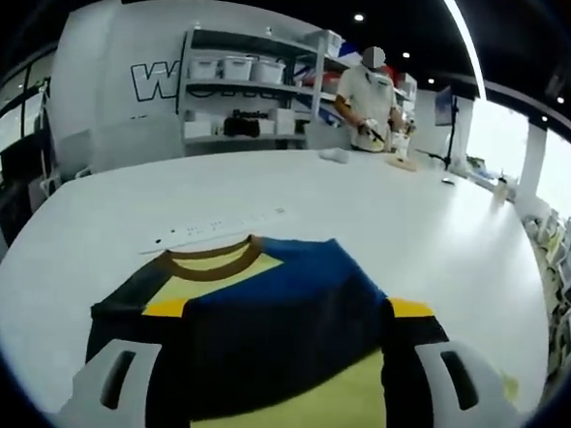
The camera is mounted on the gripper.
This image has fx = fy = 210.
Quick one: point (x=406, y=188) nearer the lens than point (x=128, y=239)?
Nope
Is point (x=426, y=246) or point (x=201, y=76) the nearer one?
Point (x=426, y=246)
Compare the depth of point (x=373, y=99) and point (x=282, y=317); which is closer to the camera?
Point (x=282, y=317)
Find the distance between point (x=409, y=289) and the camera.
~21.8 centimetres
